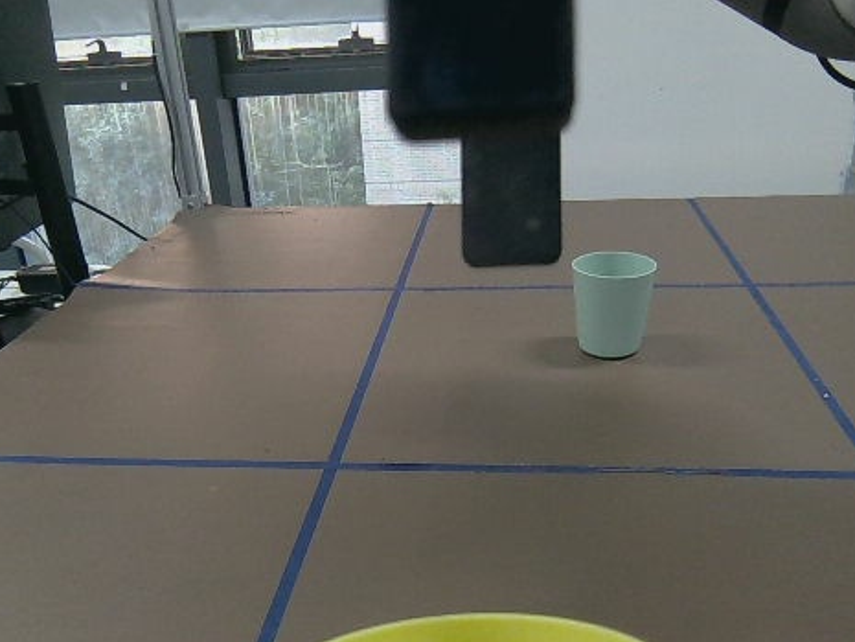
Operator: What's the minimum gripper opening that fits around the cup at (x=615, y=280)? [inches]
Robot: 2.6 in
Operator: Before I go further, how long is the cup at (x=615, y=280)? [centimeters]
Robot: 10.3 cm
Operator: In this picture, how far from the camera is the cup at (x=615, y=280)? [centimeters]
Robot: 76.5 cm
